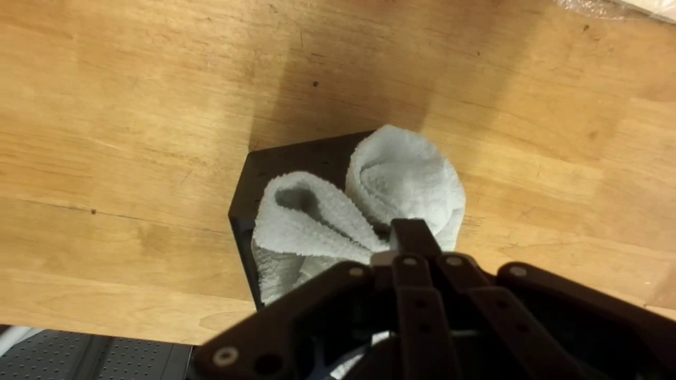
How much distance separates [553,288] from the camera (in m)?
0.111

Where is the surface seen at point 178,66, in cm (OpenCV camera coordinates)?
(-13.6, -10.6, 32.5)

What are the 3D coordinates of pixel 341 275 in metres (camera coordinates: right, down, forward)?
(0.001, 0.025, 0.117)

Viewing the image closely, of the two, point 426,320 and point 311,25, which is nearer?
point 426,320

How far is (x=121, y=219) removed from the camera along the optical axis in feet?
1.224

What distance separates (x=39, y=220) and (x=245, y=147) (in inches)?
8.13

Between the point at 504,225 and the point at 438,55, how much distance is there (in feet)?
0.659

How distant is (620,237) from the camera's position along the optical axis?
17.80 inches

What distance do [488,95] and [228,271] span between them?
1.031 ft

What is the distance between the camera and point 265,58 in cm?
33.1

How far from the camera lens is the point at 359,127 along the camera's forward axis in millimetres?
364

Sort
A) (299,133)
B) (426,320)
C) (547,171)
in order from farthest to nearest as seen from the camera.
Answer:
(547,171) → (299,133) → (426,320)

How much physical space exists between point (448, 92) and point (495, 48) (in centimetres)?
5.6

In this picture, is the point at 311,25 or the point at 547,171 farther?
the point at 547,171

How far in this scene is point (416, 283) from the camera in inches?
4.45

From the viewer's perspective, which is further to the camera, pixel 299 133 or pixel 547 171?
pixel 547 171

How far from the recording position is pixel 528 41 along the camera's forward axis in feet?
1.149

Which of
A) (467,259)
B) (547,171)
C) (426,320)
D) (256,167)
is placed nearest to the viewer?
(426,320)

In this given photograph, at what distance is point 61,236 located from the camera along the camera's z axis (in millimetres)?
373

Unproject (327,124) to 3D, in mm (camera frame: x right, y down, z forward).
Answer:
(-11, -63, 360)

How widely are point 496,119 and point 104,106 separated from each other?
35.5 centimetres

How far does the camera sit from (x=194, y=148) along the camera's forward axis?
354 millimetres

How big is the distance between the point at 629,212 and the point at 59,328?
2.095 ft
